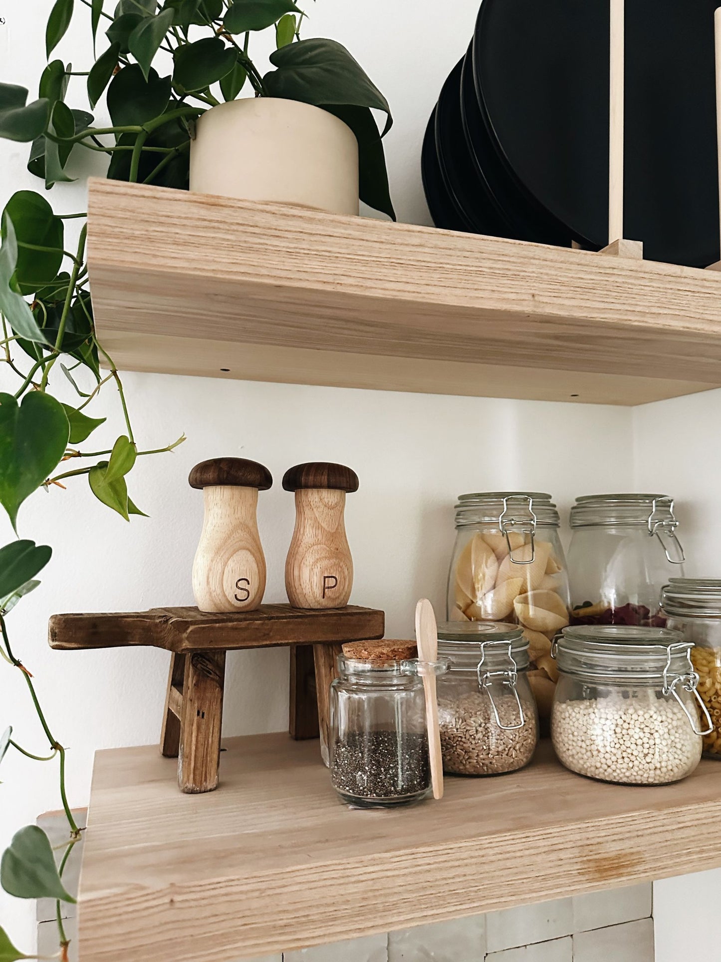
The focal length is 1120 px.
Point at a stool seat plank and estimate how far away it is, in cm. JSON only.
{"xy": [215, 627], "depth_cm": 80.6}
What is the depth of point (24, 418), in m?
0.702
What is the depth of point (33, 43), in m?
0.936
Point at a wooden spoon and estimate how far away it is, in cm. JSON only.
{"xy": [429, 687], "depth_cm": 80.5}
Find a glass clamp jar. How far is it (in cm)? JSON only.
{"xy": [511, 574], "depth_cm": 95.5}
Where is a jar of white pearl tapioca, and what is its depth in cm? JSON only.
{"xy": [628, 704], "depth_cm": 83.0}
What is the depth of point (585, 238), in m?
0.871
